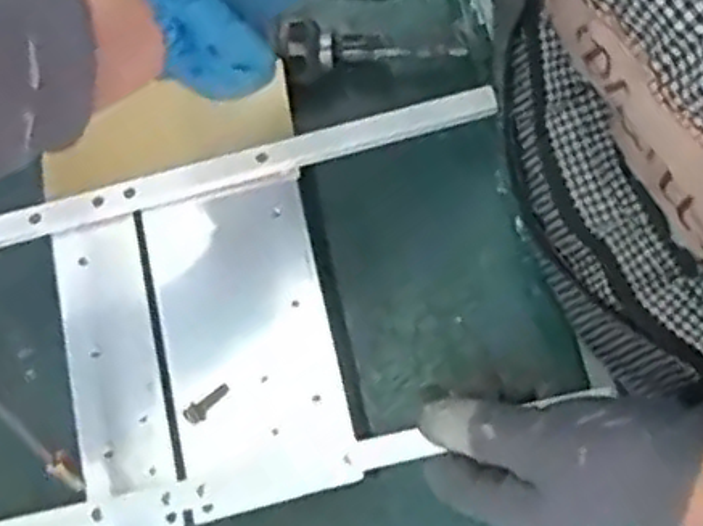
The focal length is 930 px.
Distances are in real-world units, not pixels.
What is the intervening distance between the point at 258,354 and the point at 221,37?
192mm

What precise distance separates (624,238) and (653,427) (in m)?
0.08

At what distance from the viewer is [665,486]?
0.36m

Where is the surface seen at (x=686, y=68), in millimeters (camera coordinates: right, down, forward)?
(91, -53, 243)

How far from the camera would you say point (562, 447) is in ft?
1.22

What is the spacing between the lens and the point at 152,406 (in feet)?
1.46

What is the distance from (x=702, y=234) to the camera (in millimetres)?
292

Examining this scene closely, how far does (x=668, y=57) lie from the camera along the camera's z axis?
0.812ft

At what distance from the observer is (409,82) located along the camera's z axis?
1.749 feet

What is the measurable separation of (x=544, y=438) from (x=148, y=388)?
0.604 feet

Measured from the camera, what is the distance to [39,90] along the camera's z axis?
26.4 centimetres

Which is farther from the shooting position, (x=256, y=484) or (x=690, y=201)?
(x=256, y=484)

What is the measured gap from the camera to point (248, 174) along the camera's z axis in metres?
0.46

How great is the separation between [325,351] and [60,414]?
0.16 metres

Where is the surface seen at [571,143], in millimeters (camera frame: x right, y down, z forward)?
(96, -52, 398)

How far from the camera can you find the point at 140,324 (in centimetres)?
45.6

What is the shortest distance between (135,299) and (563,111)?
8.64 inches

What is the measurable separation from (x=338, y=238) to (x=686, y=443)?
229mm

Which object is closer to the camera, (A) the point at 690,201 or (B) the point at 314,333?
(A) the point at 690,201

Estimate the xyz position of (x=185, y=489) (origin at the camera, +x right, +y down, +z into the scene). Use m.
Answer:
(-0.071, 0.098, 0.428)

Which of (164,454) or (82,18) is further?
(164,454)
